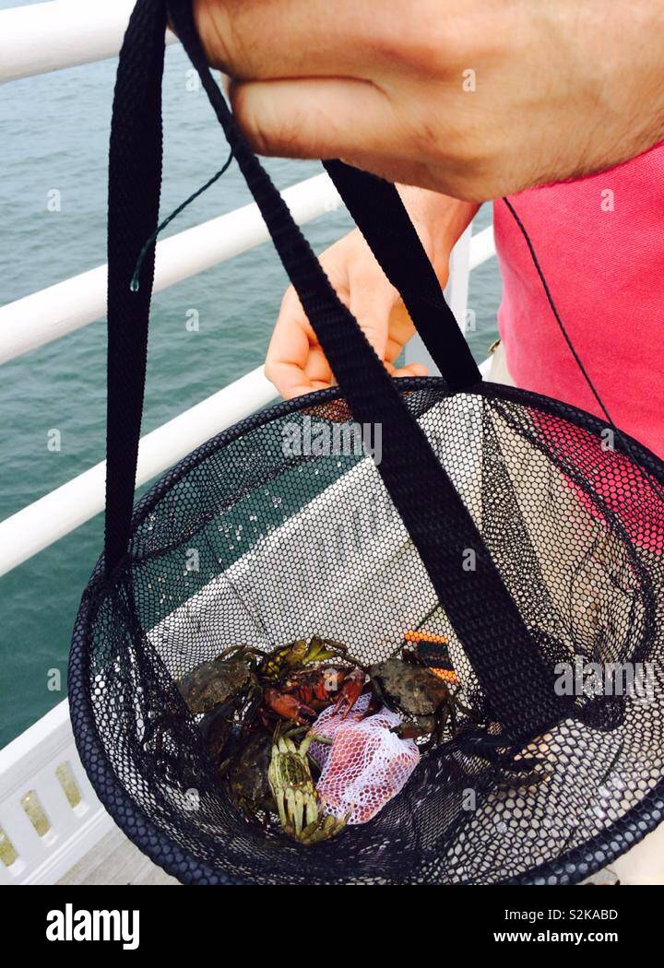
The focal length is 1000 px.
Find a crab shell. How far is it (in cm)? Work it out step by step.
Location: (409, 688)
Endpoints: (369, 671), (450, 702)
Size in the image = √((450 - 369)² + (702 - 671)²) = 87 px
True size ≈ 5.5 cm
Depth = focal length × true size / size in the image = 1000 × 5.5 / 87 = 63.2 cm
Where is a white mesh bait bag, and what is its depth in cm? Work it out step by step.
Location: (361, 761)
Endpoints: (352, 823), (369, 697)
Size in the image = √((369 - 352)² + (823 - 697)²) = 127 px
True size ≈ 7.7 cm
Depth = focal length × true size / size in the image = 1000 × 7.7 / 127 = 60.6 cm
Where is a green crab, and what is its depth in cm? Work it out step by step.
Location: (298, 791)
Endpoints: (278, 731), (314, 844)
Size in the image = √((314 - 278)² + (844 - 731)²) = 119 px
True size ≈ 6.8 cm
Depth = focal length × true size / size in the image = 1000 × 6.8 / 119 = 57.1 cm
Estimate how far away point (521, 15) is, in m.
0.331
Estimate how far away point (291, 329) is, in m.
0.607
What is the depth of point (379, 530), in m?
0.710
